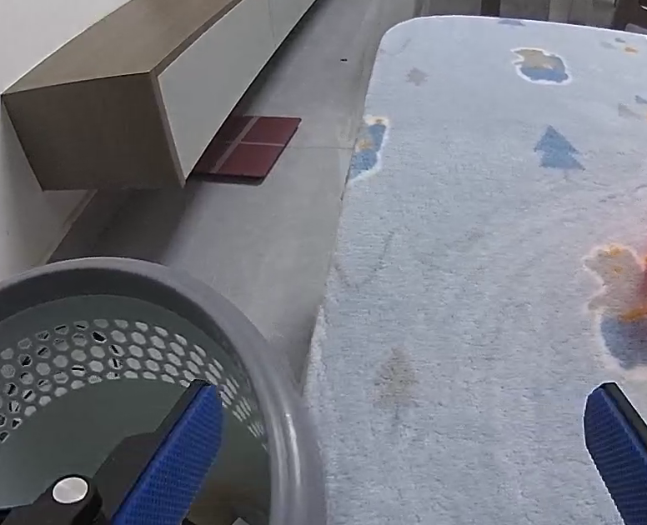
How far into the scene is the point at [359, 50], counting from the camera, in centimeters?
161.7

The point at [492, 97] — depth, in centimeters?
38.9

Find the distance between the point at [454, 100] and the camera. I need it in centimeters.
38.8

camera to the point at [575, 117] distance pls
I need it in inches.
14.2

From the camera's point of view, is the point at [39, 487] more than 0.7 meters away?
No.

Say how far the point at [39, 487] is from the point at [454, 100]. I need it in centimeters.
43.6

